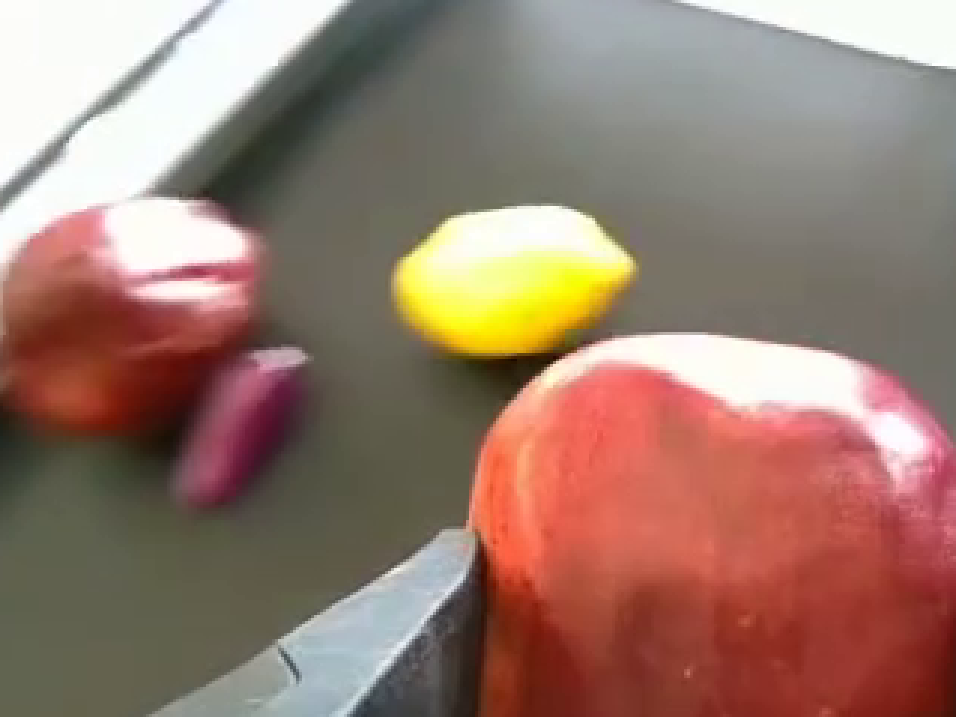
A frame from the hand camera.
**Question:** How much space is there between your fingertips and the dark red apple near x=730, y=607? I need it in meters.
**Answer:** About 0.022 m

